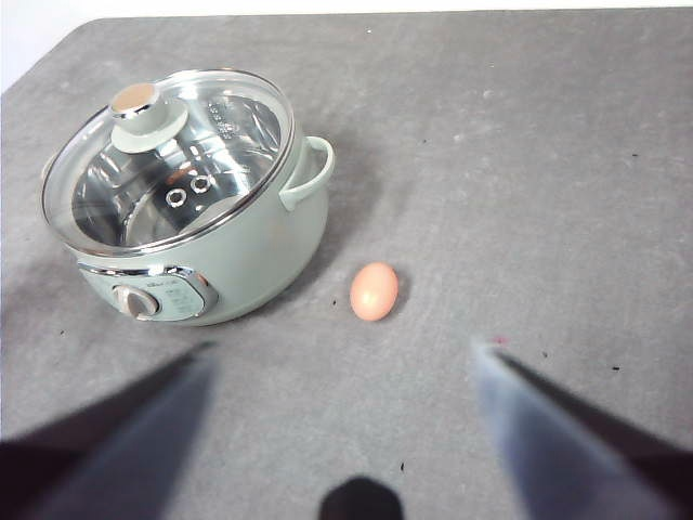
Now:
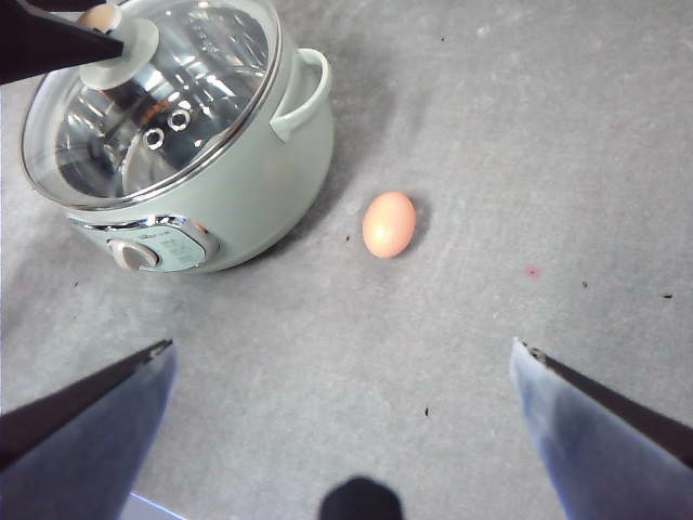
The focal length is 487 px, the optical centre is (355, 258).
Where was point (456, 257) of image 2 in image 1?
[432, 324]
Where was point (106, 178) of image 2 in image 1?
[112, 228]
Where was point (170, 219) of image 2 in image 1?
[178, 270]
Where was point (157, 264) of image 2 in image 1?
[156, 313]
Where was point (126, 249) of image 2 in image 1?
[130, 295]
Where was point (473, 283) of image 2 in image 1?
[448, 348]
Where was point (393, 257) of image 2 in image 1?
[376, 321]
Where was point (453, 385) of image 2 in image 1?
[427, 441]
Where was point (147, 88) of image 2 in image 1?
[162, 154]
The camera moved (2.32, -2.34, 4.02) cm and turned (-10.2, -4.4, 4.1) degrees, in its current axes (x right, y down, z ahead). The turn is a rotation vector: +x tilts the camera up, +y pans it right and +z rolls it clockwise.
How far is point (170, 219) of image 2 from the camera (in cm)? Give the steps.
In image 1: (178, 270)
Lens distortion: small
Without the rotation = (178, 270) rotated by (10.2, 4.4, -4.1) degrees = (216, 195)
Shift in x = 216 - 170 = 46 px
Pixels from centre = 216 - 355 = -139 px
Depth = (focal length * move right - pixels from centre * move ahead) / shift = (487 * 2.32 - (-139) * 4.02) / 46 = (1129.84 - (-558.78)) / 46 = 1688.62 / 46 = 36.7 cm
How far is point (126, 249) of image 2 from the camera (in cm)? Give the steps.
In image 1: (130, 295)
Lens distortion: small
Without the rotation = (130, 295) rotated by (10.2, 4.4, -4.1) degrees = (174, 223)
Shift in x = 174 - 126 = 48 px
Pixels from centre = 174 - 355 = -181 px
Depth = (focal length * move right - pixels from centre * move ahead) / shift = (487 * 2.32 - (-181) * 4.02) / 48 = (1129.84 - (-727.62)) / 48 = 1857.46 / 48 = 38.7 cm
